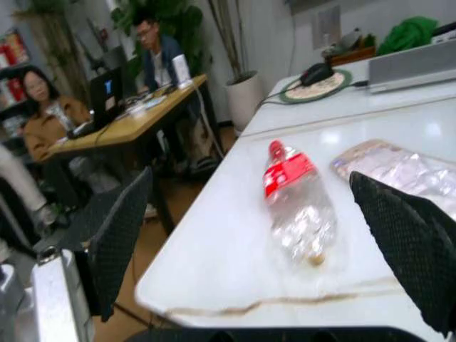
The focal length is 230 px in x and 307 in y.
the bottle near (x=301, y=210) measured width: 9 cm
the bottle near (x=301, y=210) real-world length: 19 cm
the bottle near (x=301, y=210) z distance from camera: 32 cm
